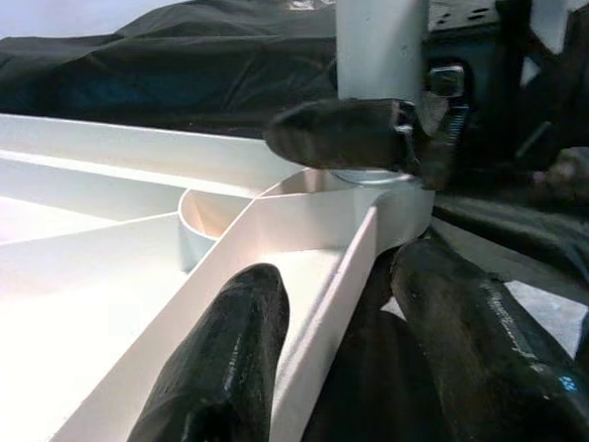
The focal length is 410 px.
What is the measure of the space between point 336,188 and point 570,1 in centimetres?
10.2

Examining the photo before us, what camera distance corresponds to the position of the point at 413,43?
0.158m

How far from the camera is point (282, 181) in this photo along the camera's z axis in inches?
7.78

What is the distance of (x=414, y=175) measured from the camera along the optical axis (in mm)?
157

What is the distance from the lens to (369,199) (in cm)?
17.5

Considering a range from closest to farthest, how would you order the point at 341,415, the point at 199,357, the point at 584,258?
the point at 199,357, the point at 341,415, the point at 584,258

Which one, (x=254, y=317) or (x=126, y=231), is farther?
(x=126, y=231)

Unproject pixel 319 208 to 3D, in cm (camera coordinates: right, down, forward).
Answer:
(1.1, -0.6, 18.6)

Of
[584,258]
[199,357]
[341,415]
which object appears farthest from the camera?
[584,258]

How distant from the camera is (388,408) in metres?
0.136

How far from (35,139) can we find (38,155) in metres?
0.010

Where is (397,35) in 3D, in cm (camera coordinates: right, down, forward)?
(4.0, -7.1, 15.7)

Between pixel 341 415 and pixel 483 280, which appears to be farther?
pixel 341 415

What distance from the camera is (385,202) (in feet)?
0.568

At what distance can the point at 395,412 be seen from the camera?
0.442ft

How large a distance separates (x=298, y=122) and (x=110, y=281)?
115mm

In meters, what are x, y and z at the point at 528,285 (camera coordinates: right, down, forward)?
(0.105, 0.029, 0.180)

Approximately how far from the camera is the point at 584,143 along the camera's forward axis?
13.3cm

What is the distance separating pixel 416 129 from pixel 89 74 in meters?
0.336

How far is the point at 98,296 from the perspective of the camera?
0.629ft

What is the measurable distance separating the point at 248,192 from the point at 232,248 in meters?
0.044

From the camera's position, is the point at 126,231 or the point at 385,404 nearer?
the point at 385,404

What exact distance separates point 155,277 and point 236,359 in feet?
0.457
